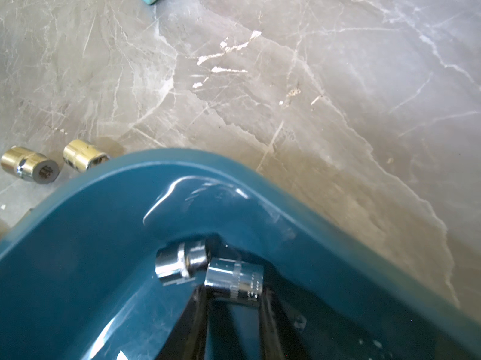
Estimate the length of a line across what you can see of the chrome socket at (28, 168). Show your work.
Real span ≈ 1.9 cm
Endpoints: (25, 179), (35, 152)
Span in pixels = √((35 - 25)² + (179 - 152)²) = 29 px
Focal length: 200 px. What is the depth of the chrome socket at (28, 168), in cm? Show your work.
Distance = focal length · real span / span in pixels = 200 · 1.9 / 29 = 13.1 cm
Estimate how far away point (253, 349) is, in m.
0.093
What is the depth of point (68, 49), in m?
0.206
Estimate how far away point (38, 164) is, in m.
0.136
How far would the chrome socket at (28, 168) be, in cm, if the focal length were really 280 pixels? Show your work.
Distance = focal length · real span / span in pixels = 280 · 1.9 / 29 = 18.3 cm
